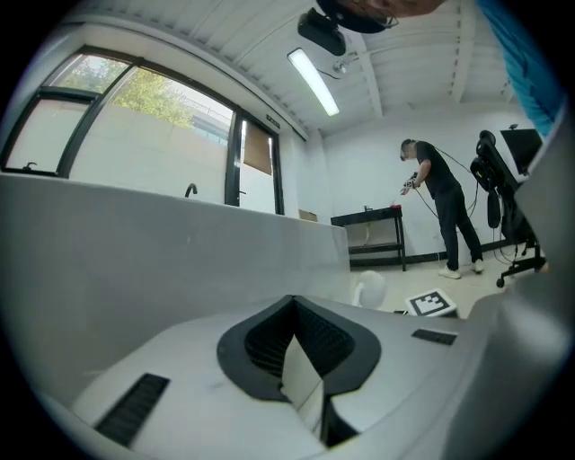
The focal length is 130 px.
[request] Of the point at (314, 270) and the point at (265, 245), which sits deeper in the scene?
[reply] point at (314, 270)
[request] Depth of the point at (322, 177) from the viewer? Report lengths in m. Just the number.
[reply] 2.43
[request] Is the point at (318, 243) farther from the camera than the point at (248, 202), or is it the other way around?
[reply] point at (248, 202)
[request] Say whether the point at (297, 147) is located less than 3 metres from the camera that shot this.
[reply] yes
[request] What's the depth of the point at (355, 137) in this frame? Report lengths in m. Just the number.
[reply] 2.23
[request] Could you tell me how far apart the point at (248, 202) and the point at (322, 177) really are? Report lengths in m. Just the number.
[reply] 1.50
